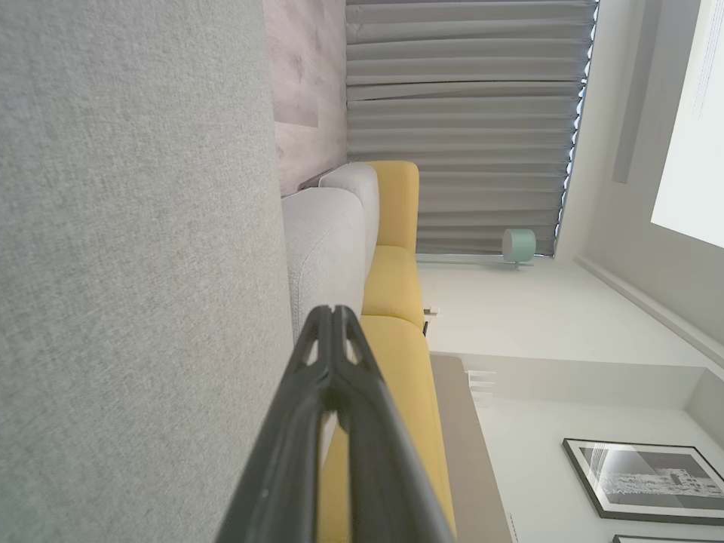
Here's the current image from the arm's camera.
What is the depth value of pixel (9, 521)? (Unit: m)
0.10
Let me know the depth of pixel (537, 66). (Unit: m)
3.26
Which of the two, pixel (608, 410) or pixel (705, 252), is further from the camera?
pixel (705, 252)
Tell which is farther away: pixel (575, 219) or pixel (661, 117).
pixel (575, 219)
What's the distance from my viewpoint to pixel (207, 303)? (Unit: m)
0.22
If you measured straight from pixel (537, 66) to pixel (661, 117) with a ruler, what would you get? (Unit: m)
1.03
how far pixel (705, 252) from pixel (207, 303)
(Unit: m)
3.04
